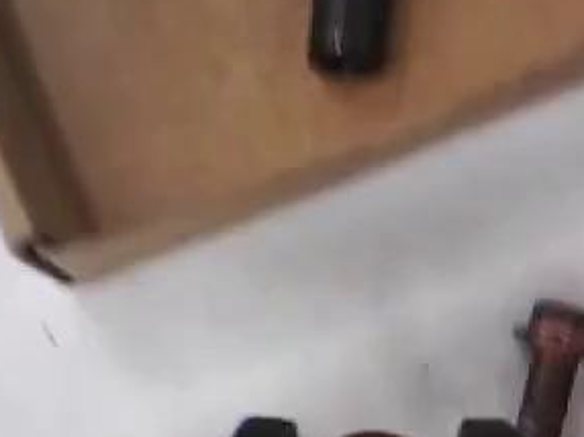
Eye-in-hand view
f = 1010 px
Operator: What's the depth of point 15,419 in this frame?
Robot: Somewhere near 22.5cm.
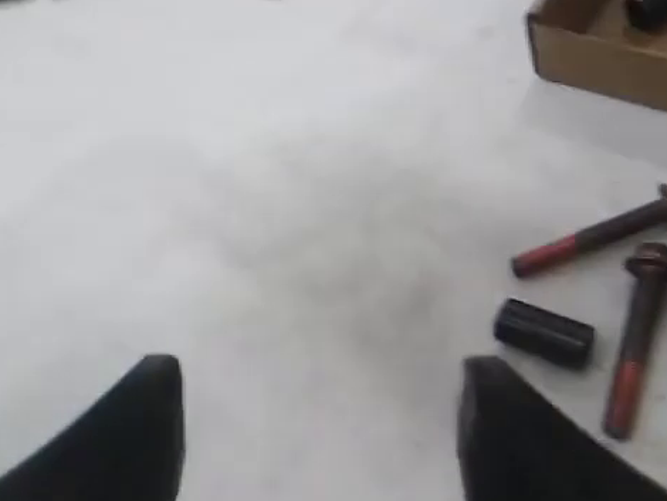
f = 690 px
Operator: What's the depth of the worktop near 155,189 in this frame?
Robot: Somewhere near 40.8cm.
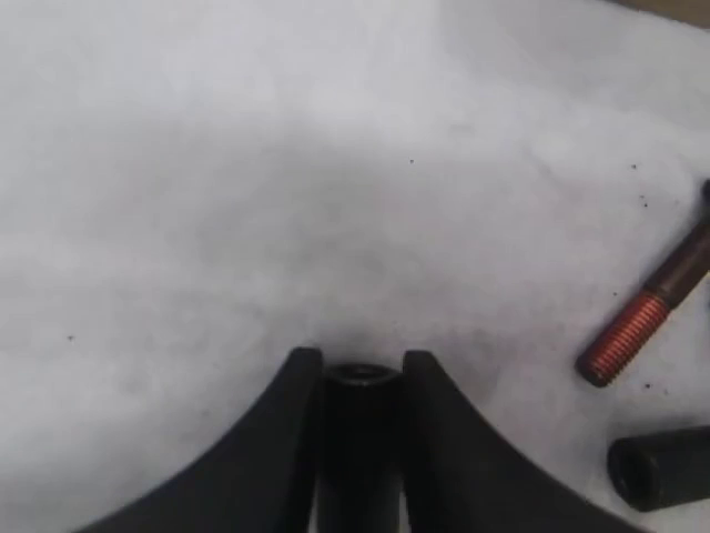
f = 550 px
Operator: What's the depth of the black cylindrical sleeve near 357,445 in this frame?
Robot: Somewhere near 10.2cm.
